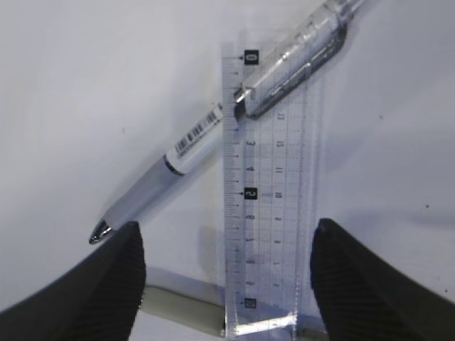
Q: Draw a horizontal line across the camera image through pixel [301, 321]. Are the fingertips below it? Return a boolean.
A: False
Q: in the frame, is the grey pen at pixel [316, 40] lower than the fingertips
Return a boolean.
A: False
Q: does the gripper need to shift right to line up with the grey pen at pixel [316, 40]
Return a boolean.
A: True
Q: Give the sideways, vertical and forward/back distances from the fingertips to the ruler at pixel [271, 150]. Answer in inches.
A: right 0.7, up 0.8, forward 0.9
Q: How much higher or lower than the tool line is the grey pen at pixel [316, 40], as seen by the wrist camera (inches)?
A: up 2.4
